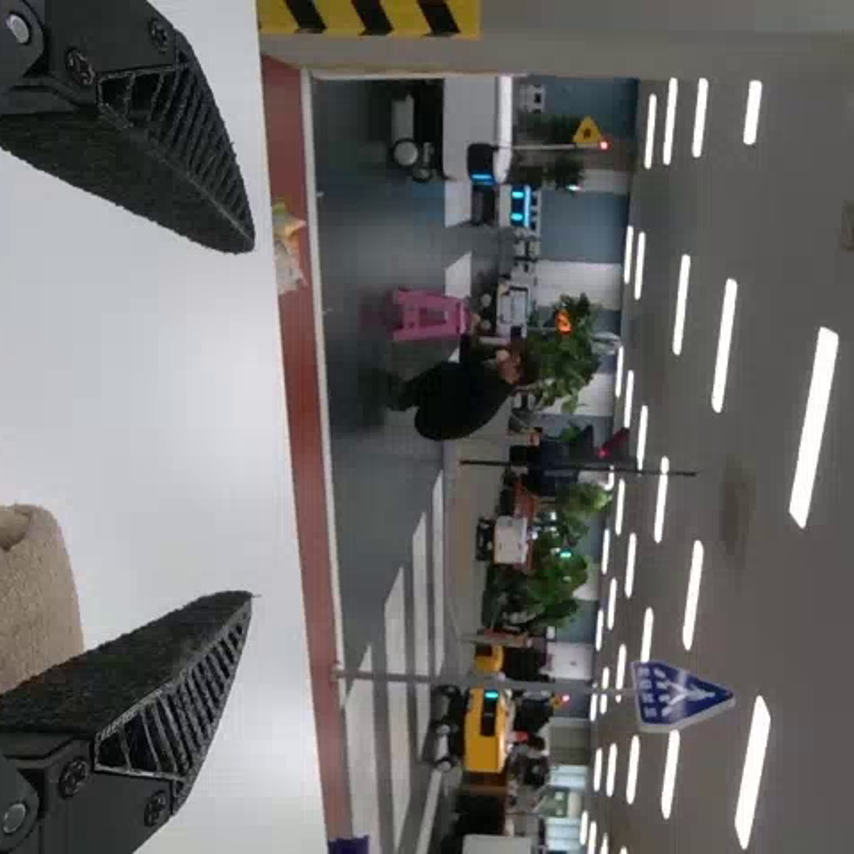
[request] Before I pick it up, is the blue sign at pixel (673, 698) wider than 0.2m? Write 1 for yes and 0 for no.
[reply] 1
